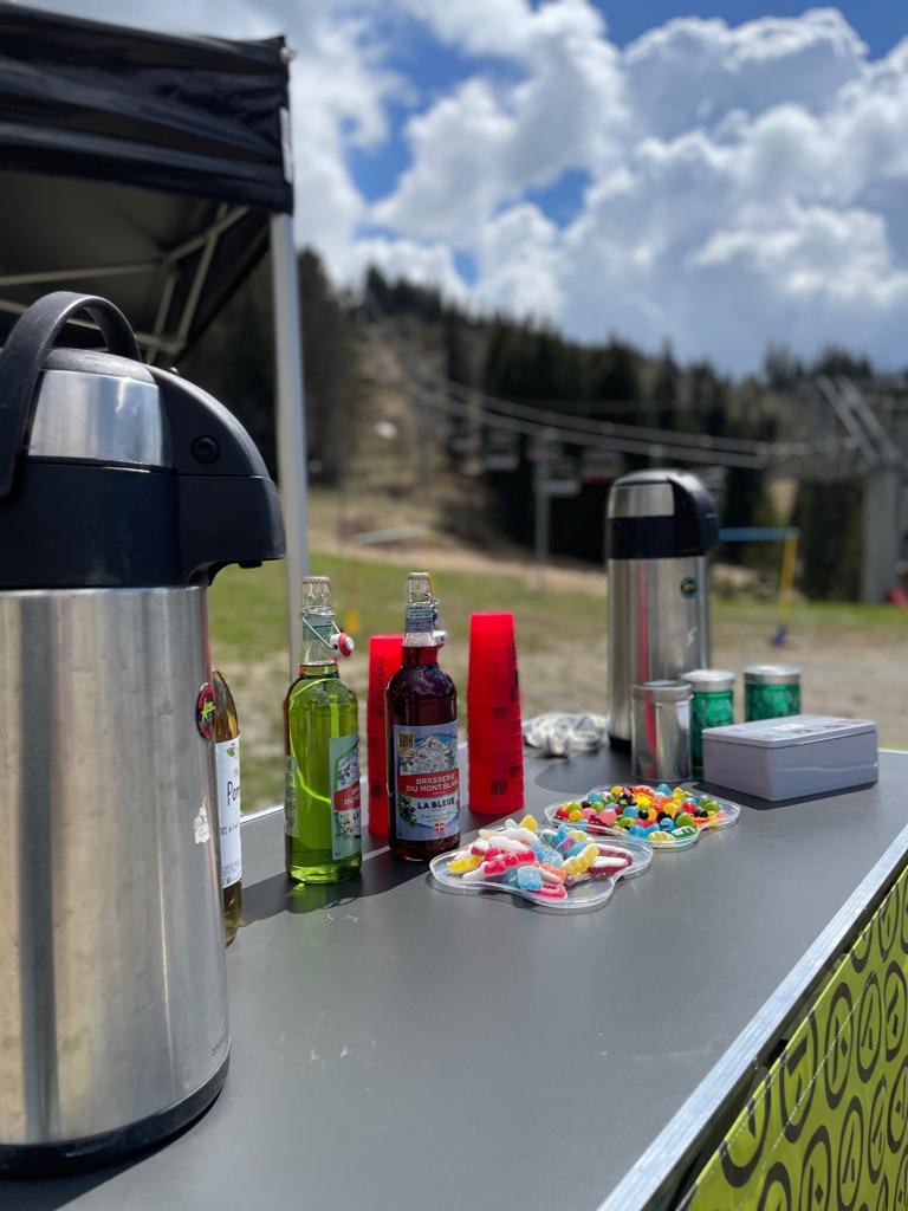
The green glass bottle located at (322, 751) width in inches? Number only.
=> 3.0
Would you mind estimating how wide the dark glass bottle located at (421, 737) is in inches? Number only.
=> 2.9
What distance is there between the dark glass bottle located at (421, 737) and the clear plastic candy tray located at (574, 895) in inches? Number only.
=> 9.0
